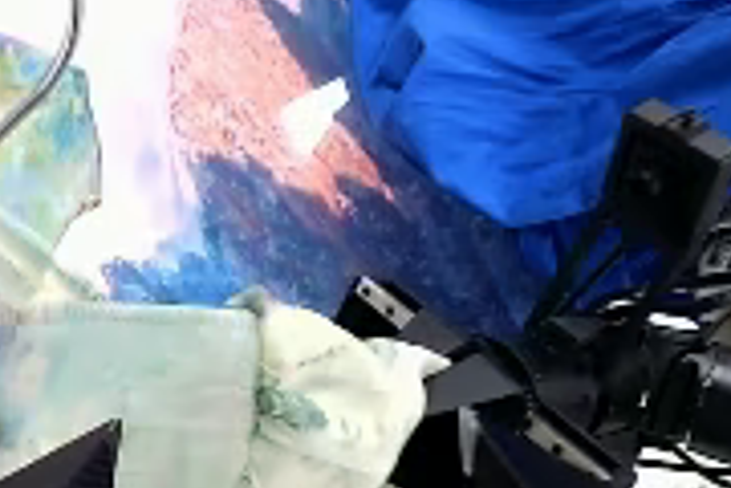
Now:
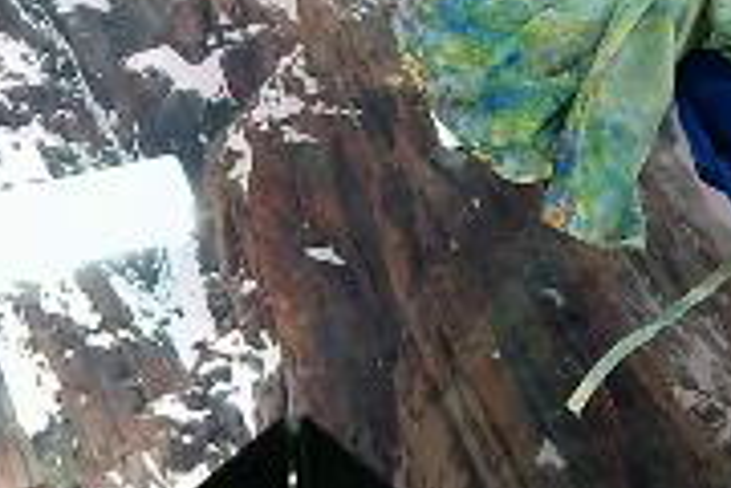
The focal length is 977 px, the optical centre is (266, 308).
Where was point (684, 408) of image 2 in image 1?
hidden
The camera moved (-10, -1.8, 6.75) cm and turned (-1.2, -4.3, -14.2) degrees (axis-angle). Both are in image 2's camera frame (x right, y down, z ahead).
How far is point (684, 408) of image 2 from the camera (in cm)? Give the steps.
In image 1: hidden, so can't triangulate
Estimated depth ≈ 69.9 cm
